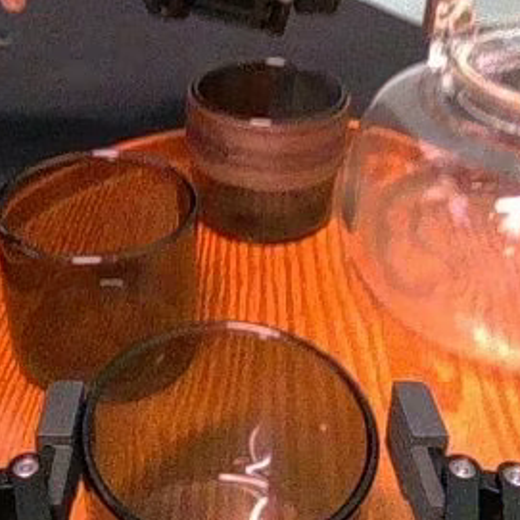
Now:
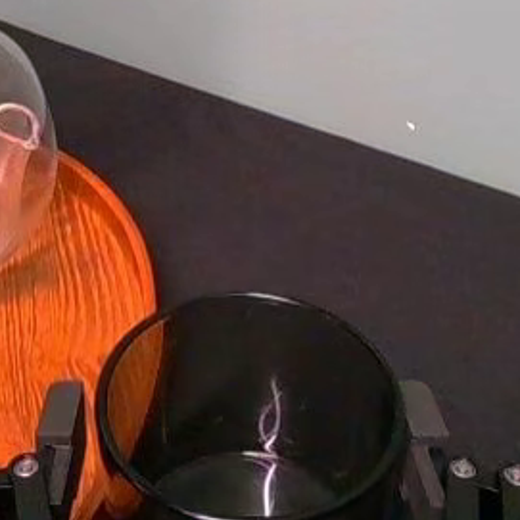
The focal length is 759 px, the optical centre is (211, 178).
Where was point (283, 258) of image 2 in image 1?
out of view
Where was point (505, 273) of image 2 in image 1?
out of view
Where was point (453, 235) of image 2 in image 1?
out of view
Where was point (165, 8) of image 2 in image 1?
out of view
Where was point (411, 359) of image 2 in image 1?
out of view
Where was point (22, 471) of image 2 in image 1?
on the gripper
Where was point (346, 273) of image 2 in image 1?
out of view
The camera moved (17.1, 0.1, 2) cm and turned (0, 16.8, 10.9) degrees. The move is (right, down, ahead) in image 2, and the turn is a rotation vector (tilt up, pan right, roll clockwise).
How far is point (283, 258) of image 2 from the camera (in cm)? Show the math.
In image 1: out of view, so can't triangulate
Depth ≈ 30.5 cm
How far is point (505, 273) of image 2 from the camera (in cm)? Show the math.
In image 1: out of view, so can't triangulate
Depth ≈ 29.4 cm
